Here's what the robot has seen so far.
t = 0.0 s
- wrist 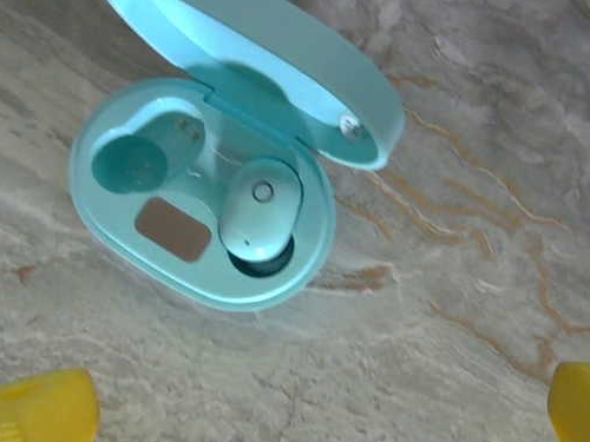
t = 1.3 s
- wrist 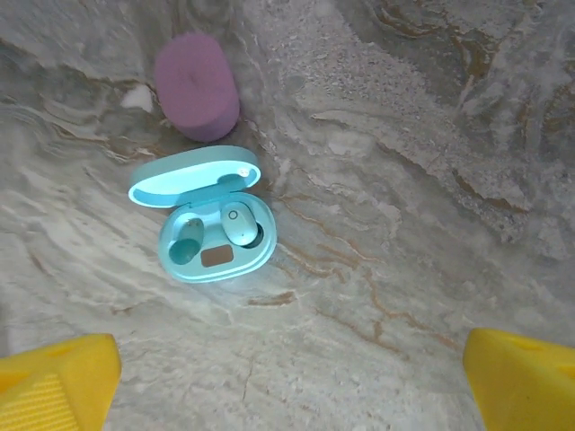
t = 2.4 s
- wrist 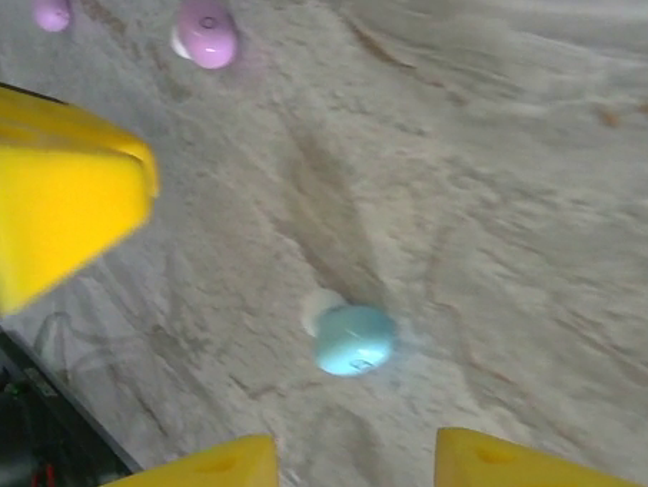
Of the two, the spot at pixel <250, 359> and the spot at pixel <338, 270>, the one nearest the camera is the spot at pixel <338, 270>.
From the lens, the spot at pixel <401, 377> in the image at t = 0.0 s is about 11 cm away.
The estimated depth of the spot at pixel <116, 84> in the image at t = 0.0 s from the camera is 12 cm.
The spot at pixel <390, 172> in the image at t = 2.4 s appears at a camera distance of 13 cm.
